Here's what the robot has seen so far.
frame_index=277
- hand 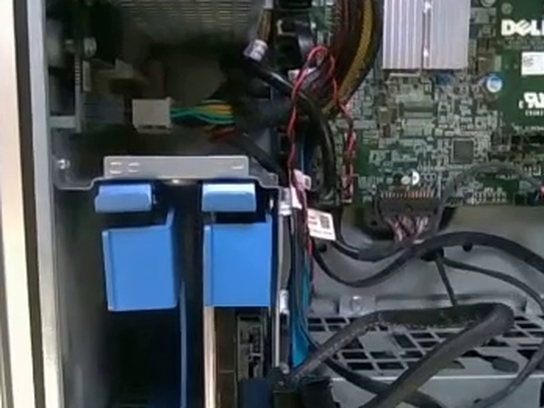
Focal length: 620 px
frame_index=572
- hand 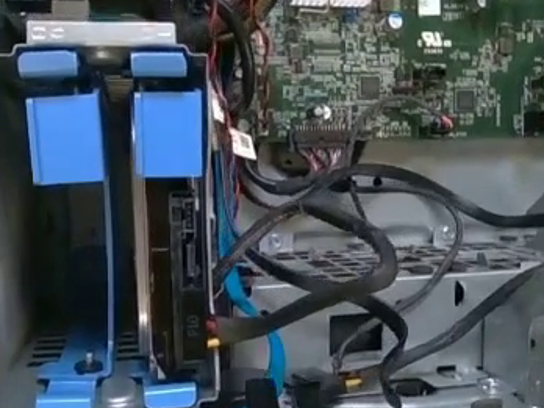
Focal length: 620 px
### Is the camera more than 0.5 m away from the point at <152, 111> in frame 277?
Nope.

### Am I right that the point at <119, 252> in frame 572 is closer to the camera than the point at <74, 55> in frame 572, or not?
Nope.

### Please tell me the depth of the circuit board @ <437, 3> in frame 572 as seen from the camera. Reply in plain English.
Relative to the camera, the circuit board @ <437, 3> in frame 572 sits at a depth of 0.351 m.

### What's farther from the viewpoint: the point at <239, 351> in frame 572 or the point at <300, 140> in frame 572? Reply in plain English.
For the point at <239, 351> in frame 572 versus the point at <300, 140> in frame 572, the deeper object is the point at <300, 140> in frame 572.

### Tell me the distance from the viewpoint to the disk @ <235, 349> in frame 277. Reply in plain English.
Seen from the camera, the disk @ <235, 349> in frame 277 lies at a depth of 0.200 m.

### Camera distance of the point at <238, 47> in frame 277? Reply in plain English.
The range from the camera to the point at <238, 47> in frame 277 is 0.308 m.

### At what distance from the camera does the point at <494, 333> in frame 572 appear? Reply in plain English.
The camera sees the point at <494, 333> in frame 572 at a depth of 0.271 m.

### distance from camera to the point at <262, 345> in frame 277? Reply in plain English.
From the lens, the point at <262, 345> in frame 277 is about 0.200 m away.

